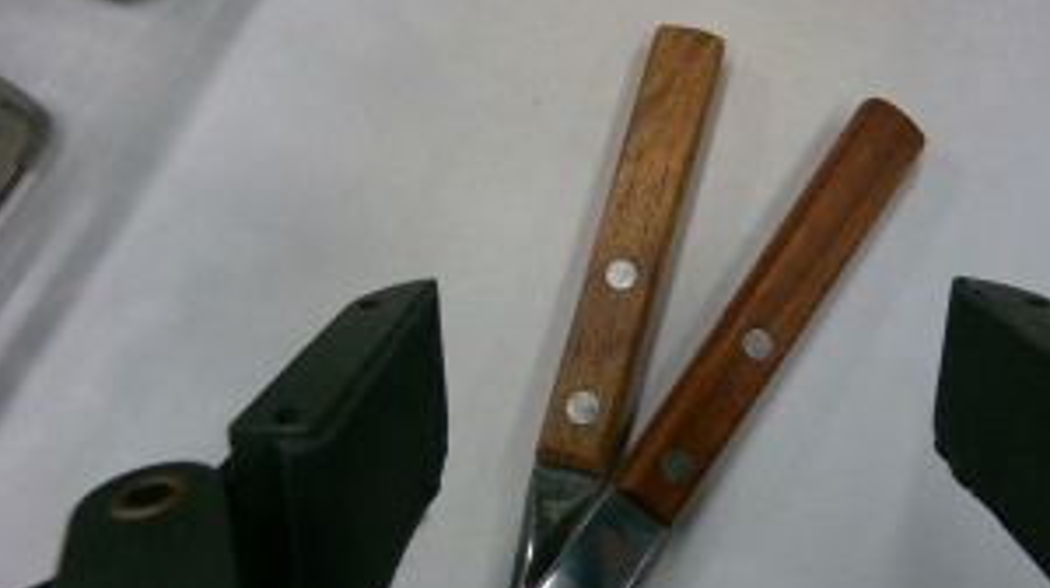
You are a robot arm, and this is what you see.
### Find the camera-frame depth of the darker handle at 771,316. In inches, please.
5.7 inches

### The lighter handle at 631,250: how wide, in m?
0.014 meters

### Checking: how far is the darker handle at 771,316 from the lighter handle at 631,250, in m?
0.030 meters

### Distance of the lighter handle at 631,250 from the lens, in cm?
14.9 centimeters

